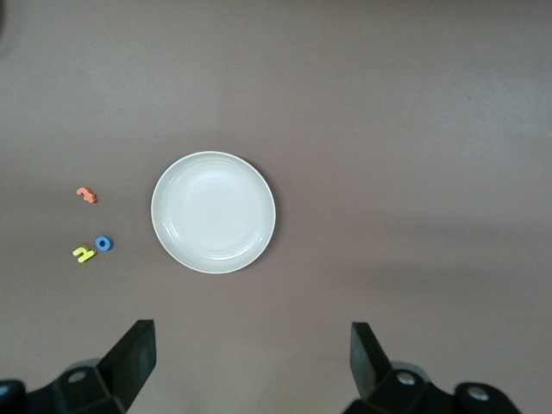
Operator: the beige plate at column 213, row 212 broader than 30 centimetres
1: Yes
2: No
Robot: 2
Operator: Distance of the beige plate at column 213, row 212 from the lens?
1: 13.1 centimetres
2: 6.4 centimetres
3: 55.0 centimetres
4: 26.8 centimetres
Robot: 3
